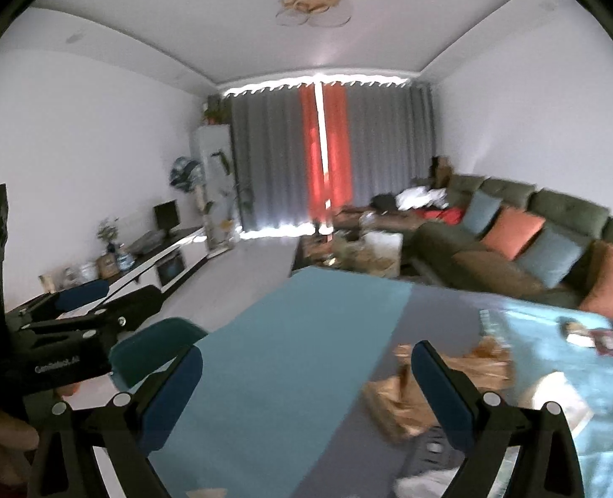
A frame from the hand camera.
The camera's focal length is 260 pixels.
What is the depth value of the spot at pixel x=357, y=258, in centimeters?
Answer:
106.6 cm
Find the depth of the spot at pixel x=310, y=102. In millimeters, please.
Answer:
3328 mm
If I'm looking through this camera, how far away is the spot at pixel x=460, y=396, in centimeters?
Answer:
6.0 cm
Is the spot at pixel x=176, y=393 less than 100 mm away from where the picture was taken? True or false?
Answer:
true
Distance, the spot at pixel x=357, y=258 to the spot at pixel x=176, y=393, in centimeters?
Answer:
102.9 cm
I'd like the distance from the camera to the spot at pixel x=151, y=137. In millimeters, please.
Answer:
2275 mm
